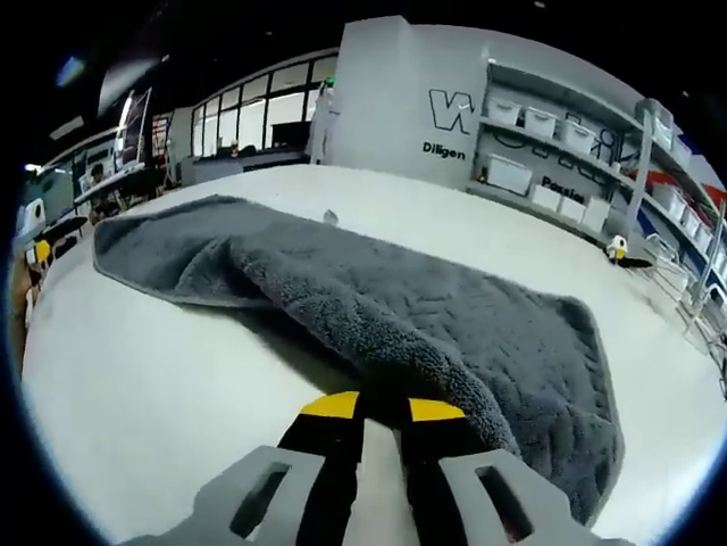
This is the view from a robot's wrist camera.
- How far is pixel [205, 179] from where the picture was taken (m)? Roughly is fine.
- About 2.16 m from the camera.
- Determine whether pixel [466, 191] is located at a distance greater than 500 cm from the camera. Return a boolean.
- False
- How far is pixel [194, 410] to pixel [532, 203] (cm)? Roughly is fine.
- Looks like 212 cm.
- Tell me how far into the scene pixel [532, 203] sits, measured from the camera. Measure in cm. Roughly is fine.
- It's about 155 cm away.
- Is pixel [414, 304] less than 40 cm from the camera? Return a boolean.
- True
